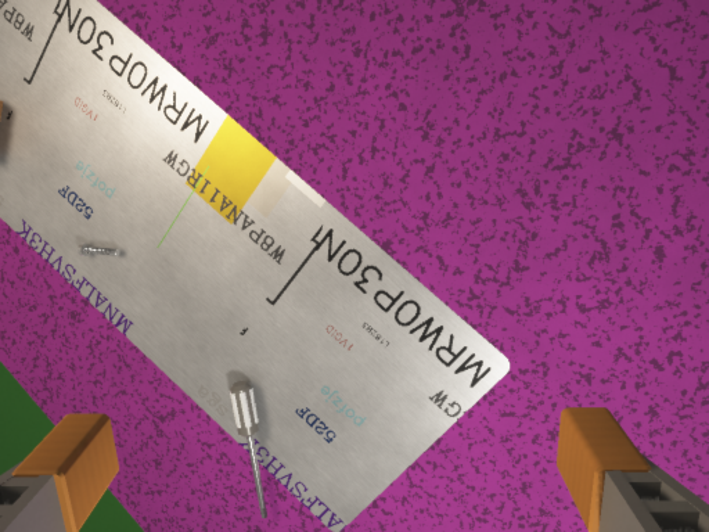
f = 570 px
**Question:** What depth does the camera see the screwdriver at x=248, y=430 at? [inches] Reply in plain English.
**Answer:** Measured from the camera, the screwdriver at x=248, y=430 is 18.1 inches away.

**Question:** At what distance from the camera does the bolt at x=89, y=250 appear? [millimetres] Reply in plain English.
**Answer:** The depth of the bolt at x=89, y=250 is 481 millimetres.

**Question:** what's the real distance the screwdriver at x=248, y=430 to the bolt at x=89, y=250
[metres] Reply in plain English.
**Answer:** distance from the screwdriver at x=248, y=430 to the bolt at x=89, y=250 is roughly 0.203 metres

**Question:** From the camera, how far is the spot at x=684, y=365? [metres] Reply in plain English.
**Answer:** From where the picture was taken, the spot at x=684, y=365 is about 0.362 metres away.

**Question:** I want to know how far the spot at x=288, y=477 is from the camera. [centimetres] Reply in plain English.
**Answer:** The estimated depth of the spot at x=288, y=477 from the camera is 47.7 centimetres.

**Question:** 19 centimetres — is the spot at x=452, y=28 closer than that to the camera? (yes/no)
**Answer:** No

